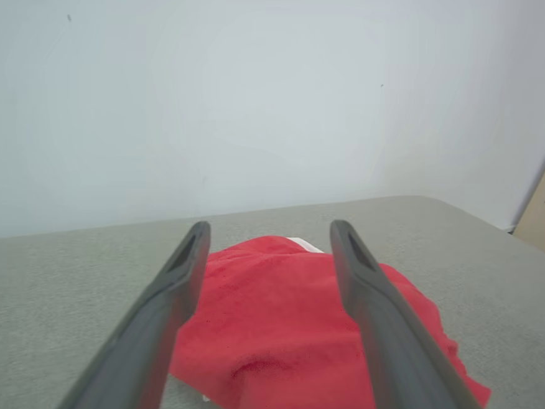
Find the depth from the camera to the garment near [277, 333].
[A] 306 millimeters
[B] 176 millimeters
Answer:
[B] 176 millimeters
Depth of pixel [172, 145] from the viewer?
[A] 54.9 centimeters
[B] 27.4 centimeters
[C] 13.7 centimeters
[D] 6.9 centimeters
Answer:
[A] 54.9 centimeters
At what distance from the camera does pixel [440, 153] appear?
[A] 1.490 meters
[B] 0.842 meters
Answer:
[B] 0.842 meters
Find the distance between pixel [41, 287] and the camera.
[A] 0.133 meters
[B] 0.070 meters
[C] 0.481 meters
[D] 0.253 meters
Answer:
[D] 0.253 meters
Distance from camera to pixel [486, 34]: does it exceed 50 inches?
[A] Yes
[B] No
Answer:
[B] No
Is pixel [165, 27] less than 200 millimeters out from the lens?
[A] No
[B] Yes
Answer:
[A] No
